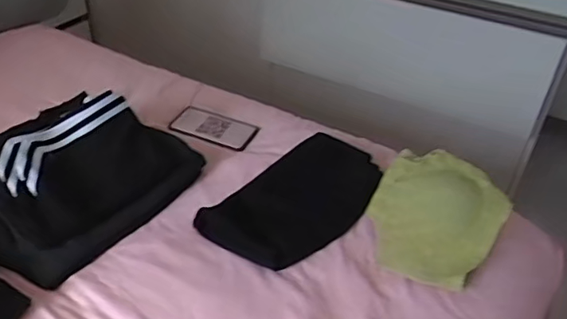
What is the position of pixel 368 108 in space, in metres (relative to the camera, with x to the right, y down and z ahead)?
(0.243, -0.147, 1.538)

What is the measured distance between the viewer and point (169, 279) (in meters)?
0.735

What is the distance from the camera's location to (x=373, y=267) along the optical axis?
772 millimetres

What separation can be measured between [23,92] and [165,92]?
0.295 metres

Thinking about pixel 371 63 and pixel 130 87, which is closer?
pixel 130 87

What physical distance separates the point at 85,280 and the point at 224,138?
14.58 inches

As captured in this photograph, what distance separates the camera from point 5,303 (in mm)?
671

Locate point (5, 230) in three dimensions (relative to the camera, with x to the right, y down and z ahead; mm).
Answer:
(-378, 97, 731)

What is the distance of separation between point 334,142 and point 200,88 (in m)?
0.344

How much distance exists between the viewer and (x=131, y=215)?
81.2 centimetres

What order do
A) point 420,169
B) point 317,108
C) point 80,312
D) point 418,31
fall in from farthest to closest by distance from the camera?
point 317,108 > point 418,31 > point 420,169 > point 80,312

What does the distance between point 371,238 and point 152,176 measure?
0.352m

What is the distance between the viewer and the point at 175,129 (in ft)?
3.370

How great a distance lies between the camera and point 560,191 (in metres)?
1.809

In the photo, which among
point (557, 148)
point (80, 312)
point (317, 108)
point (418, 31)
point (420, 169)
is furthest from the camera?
point (557, 148)

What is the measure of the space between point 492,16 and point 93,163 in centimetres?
104.4

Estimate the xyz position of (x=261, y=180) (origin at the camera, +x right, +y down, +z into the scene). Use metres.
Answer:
(-0.036, 0.034, 0.875)

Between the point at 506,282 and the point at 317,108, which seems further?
the point at 317,108

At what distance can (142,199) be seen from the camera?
32.41 inches

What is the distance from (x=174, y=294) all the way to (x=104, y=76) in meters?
0.578

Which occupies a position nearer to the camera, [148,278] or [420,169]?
[148,278]

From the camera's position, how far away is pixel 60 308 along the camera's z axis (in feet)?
2.317

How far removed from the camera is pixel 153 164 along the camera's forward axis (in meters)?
0.844
